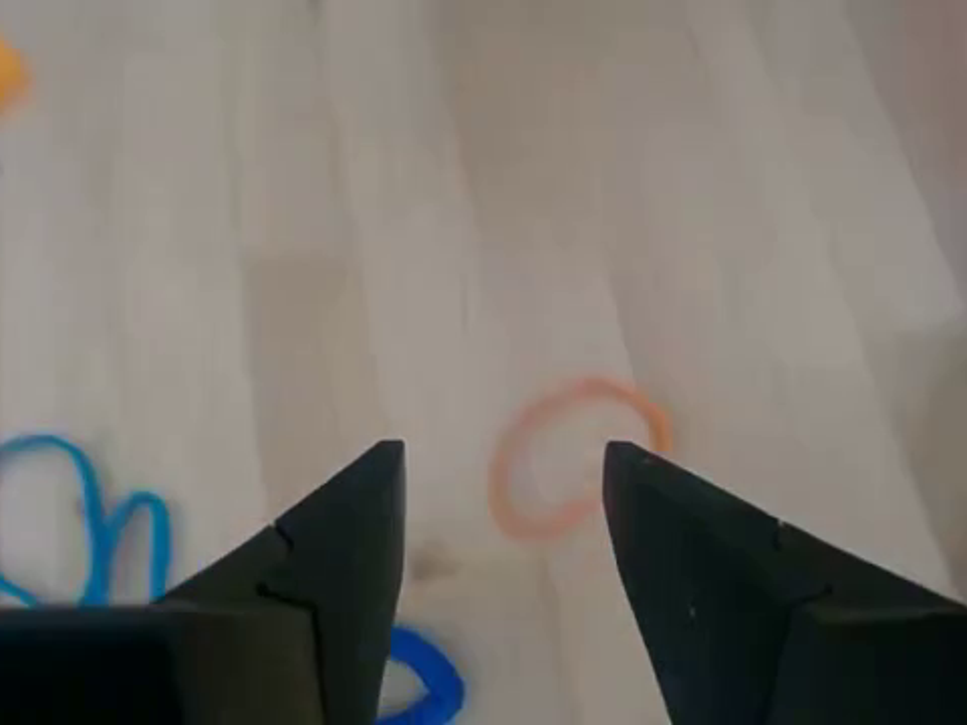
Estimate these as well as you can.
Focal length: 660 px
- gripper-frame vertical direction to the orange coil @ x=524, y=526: Down.
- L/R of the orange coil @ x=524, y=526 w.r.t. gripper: Right.
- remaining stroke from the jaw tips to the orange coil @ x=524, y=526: 4.0 inches.
